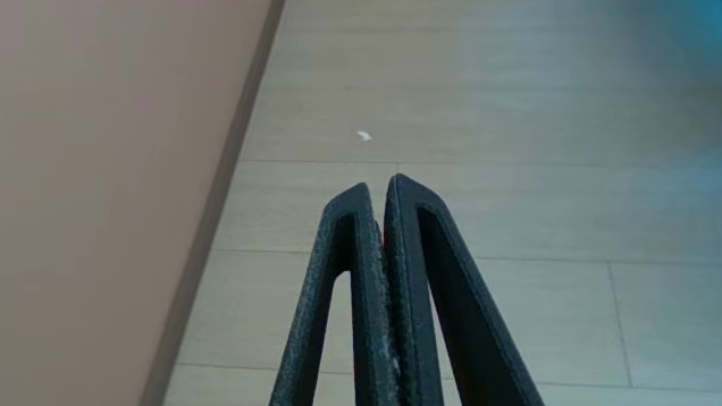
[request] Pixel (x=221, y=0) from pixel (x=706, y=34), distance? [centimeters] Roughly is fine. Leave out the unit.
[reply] 84
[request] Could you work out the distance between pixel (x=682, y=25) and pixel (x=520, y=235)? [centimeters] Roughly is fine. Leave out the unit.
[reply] 60
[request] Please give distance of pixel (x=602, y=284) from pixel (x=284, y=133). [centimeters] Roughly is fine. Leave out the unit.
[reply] 55
